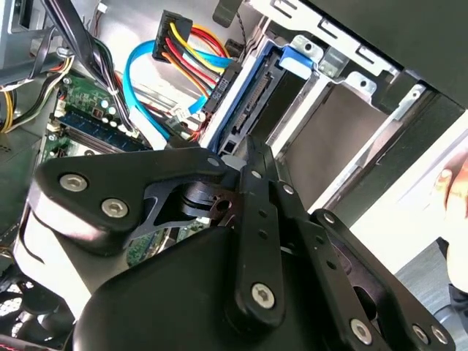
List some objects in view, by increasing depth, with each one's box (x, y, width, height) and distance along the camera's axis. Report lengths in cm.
- black power connector: [203, 61, 38, 53], 12.6 cm
- black power connector: [152, 10, 41, 53], 14.5 cm
- black cable bundle: [42, 0, 91, 131], 21.4 cm
- black cable bundle: [28, 26, 27, 54], 22.1 cm
- black power connector: [224, 39, 21, 19], 26.0 cm
- black cable bundle: [12, 73, 48, 53], 28.8 cm
- green motherboard: [64, 75, 54, 44], 30.3 cm
- black cooling fan: [0, 272, 75, 77], 31.1 cm

